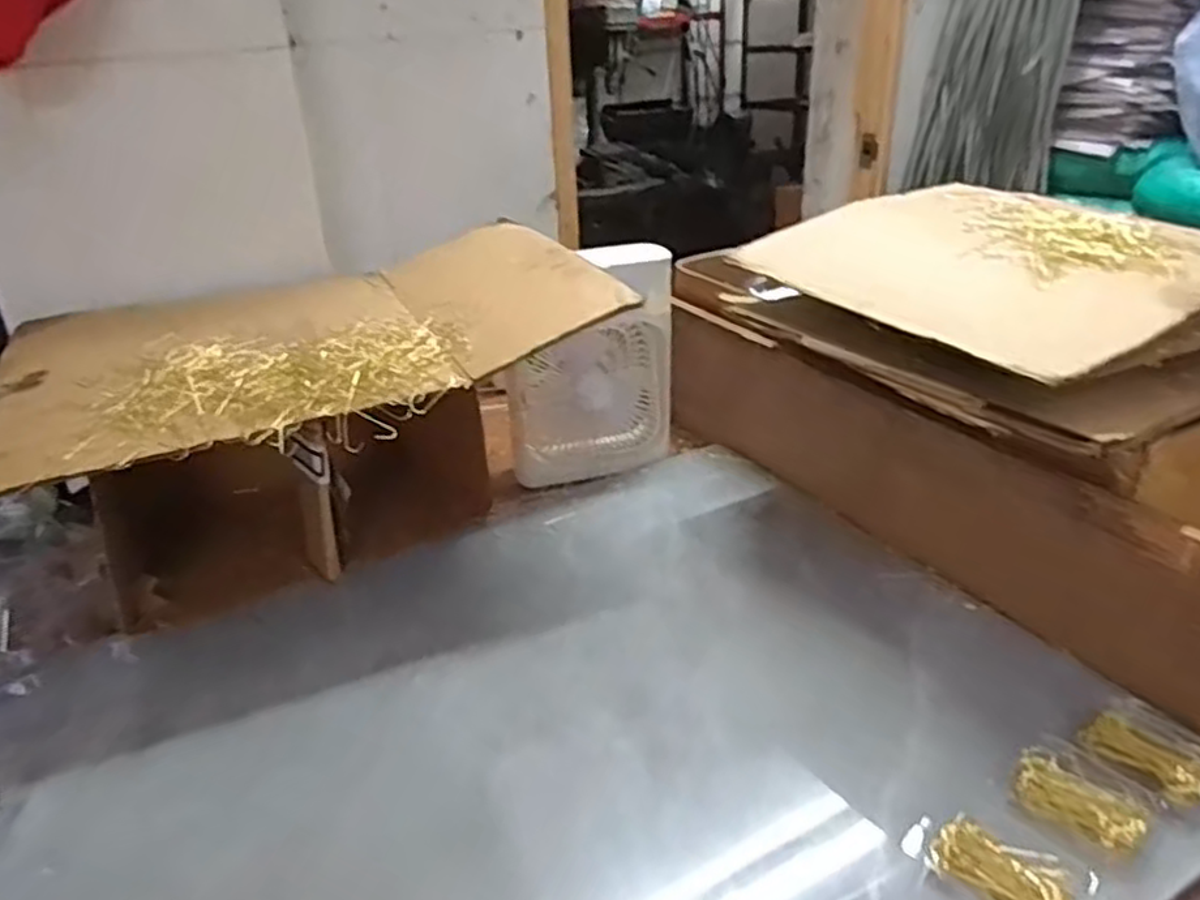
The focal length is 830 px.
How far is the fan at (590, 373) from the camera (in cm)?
96.6
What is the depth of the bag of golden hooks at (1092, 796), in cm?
53.3
